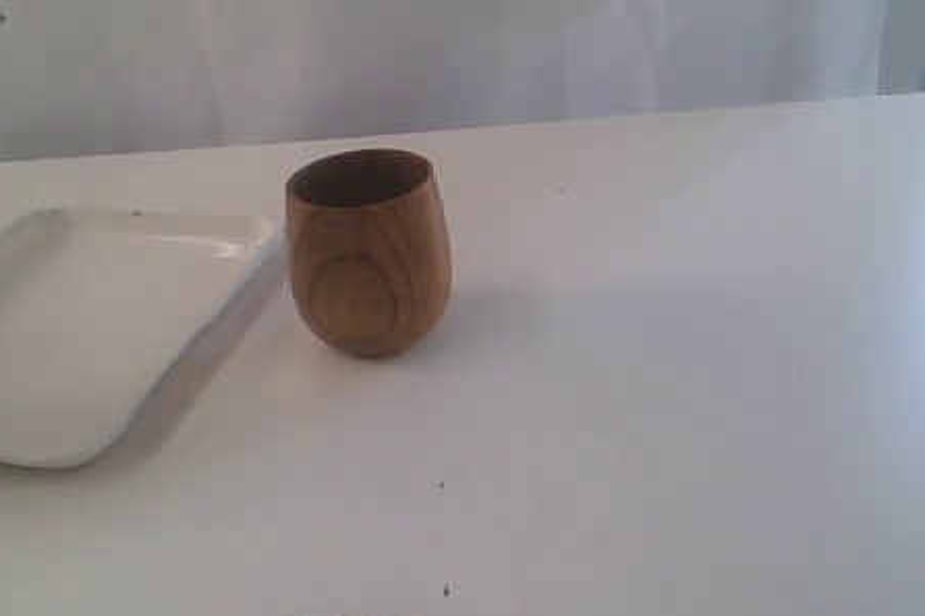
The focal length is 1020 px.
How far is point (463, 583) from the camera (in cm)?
35.1
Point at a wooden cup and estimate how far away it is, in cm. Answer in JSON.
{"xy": [366, 254], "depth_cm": 44.3}
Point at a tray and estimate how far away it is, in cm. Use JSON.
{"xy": [36, 334], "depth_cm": 54.4}
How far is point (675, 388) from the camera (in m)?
0.43
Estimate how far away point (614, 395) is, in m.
0.43
